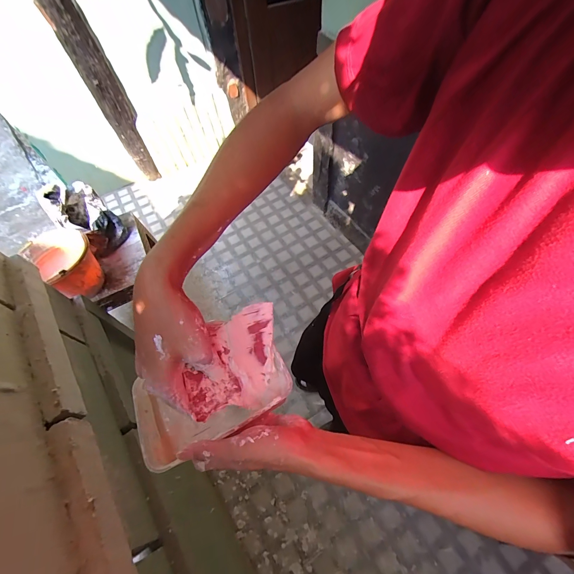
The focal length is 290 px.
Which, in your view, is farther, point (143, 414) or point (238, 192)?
point (143, 414)

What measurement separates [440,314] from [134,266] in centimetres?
123.9

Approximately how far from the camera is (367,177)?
1415 millimetres

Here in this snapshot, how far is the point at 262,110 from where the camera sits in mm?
305

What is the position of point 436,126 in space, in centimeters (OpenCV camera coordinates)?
(11.2, -12.0, 21.9)

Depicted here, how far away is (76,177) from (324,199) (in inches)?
61.24

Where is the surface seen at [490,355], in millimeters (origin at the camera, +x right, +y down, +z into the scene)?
(146, 50, 212)

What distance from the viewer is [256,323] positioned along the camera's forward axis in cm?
34.0

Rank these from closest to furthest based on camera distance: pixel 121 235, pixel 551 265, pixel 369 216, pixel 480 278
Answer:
pixel 551 265 → pixel 480 278 → pixel 121 235 → pixel 369 216

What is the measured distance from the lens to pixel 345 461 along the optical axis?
0.919 feet

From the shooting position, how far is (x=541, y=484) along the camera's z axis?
0.257 meters

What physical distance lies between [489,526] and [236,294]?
4.925ft

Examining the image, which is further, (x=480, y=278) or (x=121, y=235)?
(x=121, y=235)

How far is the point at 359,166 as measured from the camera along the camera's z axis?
142.5cm

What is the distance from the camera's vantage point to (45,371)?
0.630 meters

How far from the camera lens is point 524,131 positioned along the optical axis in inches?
6.54

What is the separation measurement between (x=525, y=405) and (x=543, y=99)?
0.597ft

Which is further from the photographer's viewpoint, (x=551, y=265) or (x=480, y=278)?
(x=480, y=278)

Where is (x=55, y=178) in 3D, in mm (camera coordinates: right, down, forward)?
(-1613, -752, 2044)

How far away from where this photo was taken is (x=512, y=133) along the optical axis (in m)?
0.171

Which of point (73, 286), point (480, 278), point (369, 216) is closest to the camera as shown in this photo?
point (480, 278)

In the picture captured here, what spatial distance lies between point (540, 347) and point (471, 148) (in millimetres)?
133

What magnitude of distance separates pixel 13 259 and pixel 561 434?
42.73 inches
